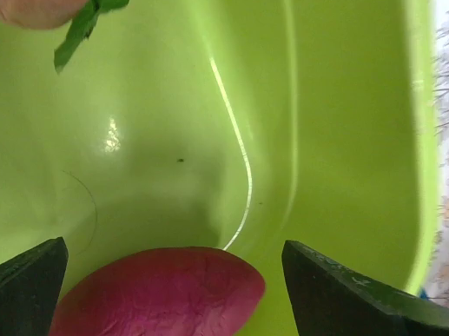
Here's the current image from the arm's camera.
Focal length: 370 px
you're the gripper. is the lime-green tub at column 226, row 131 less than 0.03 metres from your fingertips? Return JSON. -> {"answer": false}
